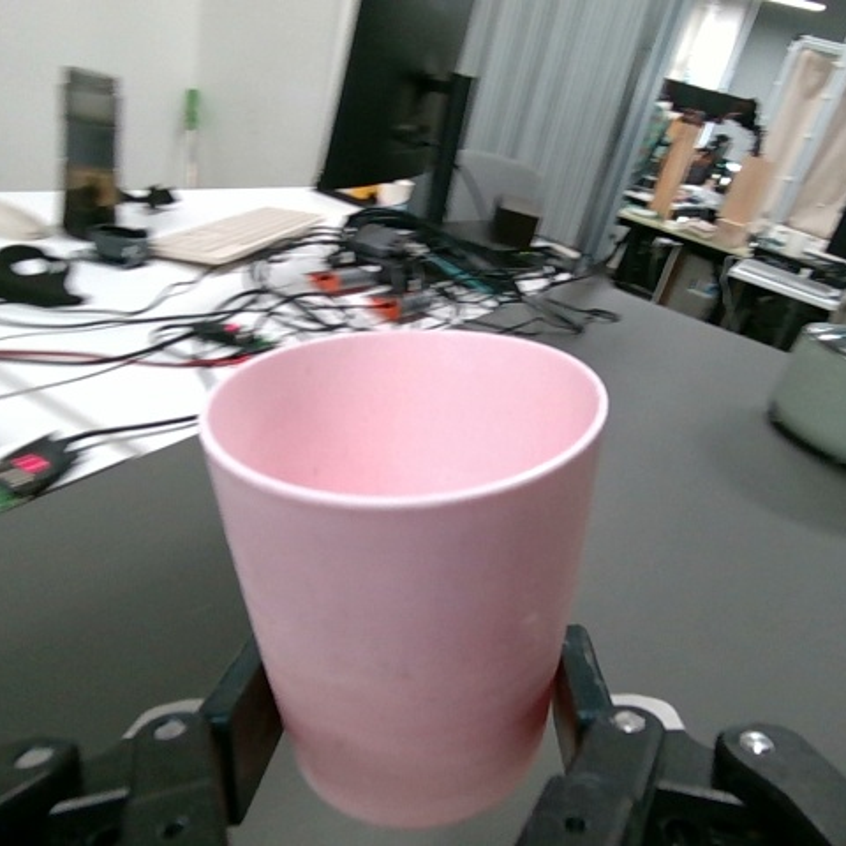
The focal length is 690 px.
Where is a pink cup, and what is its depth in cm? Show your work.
Pixel: (400, 474)
Edges: (335, 806), (419, 332)
Size in the image = √((419 − 335)² + (806 − 332)²) = 481 px
Real size ≈ 9.6 cm
Distance = focal length × real size ÷ size in the image = 690 × 9.6 ÷ 481 = 13.8 cm
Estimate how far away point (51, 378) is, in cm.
60.0
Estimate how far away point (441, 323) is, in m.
0.99
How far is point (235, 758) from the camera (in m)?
0.13
